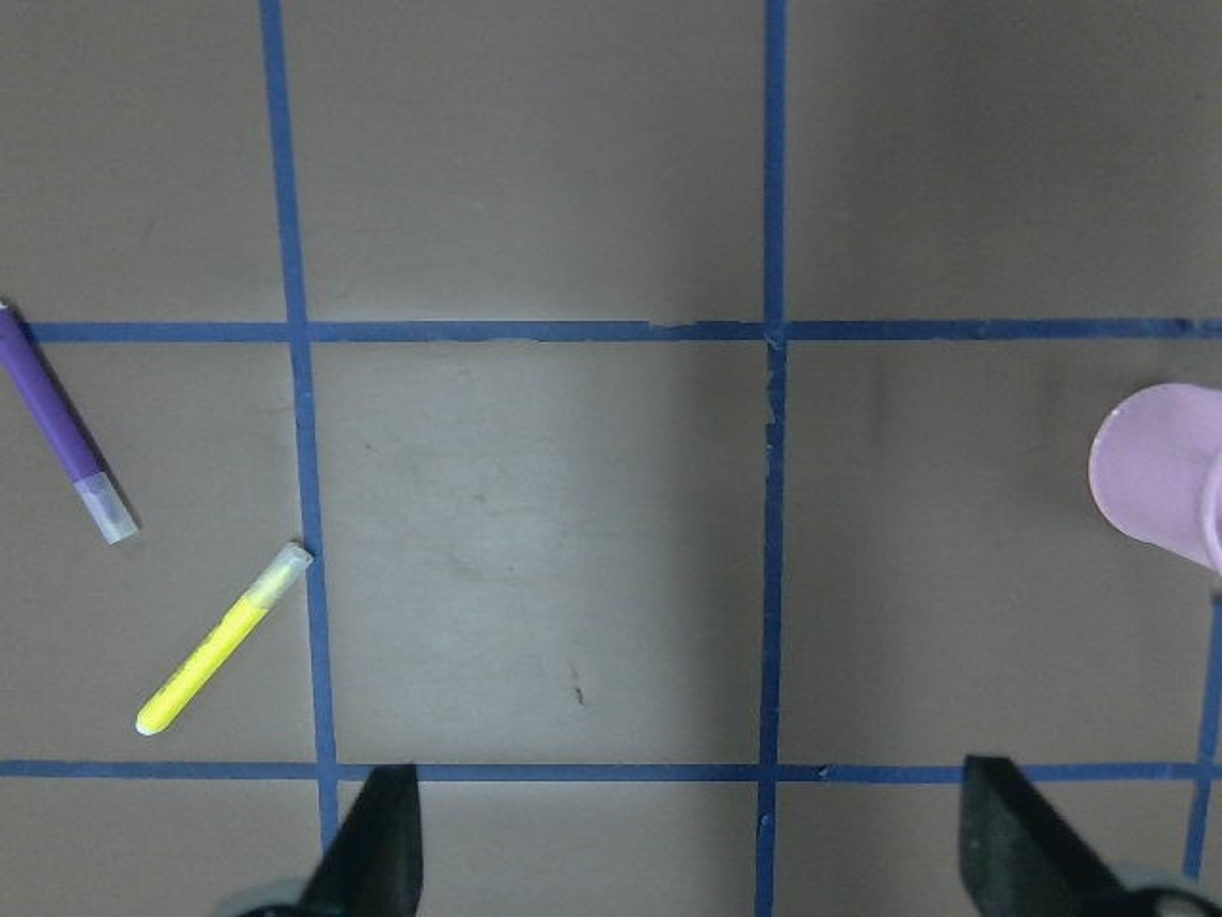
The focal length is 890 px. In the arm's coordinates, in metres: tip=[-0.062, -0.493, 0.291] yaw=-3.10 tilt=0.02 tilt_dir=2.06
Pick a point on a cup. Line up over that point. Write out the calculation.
Cup: at (1156, 453)
Spot straight below the gripper: (640, 497)
Error right in the image ≈ 0.230 m
Error up in the image ≈ 0.026 m
Image right, in the arm's axes = (cos(yaw), sin(yaw)) = (cos(-3.10), sin(-3.10)) = (-0.999, -0.042)
Image up, in the arm's axes = (-sin(yaw), cos(yaw)) = (0.042, -0.999)
Move = error right × image right + error up × image up = 0.230 × (-0.999, -0.042) + 0.026 × (0.042, -0.999) = (-0.229, -0.036) m
New position = tip + move = (-0.062, -0.493) + (-0.229, -0.036) = (-0.291, -0.529) m
Distance to move = √((-0.229)² + (-0.036)²) = 0.232 m
Already lined up (within 0.02 m)? 0.232 ≥ 0.02, so no
